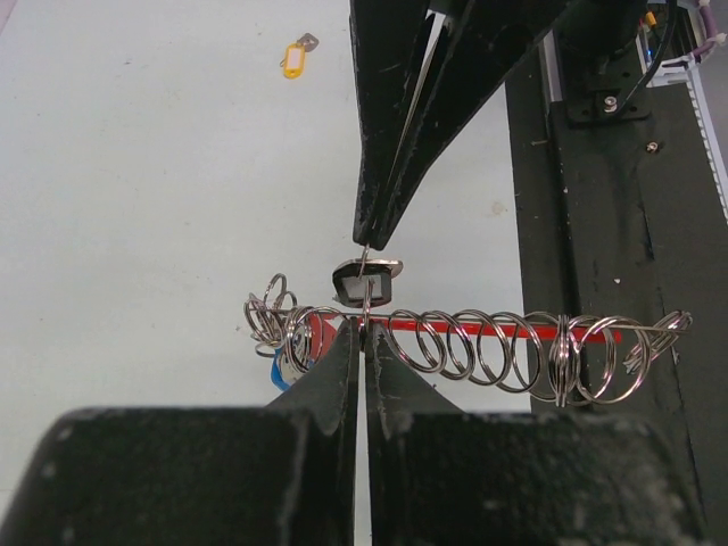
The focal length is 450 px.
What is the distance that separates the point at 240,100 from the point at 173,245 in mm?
186

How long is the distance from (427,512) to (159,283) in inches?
17.90

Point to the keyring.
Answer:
[479,341]

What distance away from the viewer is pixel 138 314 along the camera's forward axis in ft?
1.397

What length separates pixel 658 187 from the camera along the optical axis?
37.0cm

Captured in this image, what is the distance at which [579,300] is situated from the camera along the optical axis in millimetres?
349

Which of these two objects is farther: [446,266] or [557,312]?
[446,266]

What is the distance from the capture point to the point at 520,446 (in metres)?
0.033

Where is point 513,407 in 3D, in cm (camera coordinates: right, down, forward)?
(10.9, 9.8, 33.1)

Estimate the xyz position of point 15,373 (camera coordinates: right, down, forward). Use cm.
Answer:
(-34.2, 9.4, 42.6)

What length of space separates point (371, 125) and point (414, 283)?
26.9cm

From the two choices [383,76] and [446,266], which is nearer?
[383,76]

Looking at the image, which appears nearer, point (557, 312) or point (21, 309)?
point (557, 312)

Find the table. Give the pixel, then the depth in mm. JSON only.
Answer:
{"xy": [137, 226], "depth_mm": 467}

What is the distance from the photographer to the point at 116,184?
0.495 meters

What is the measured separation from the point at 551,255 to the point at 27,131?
635 millimetres

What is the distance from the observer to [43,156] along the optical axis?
0.534 meters

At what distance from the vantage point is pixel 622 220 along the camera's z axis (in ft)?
1.200

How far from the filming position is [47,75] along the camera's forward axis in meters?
0.592
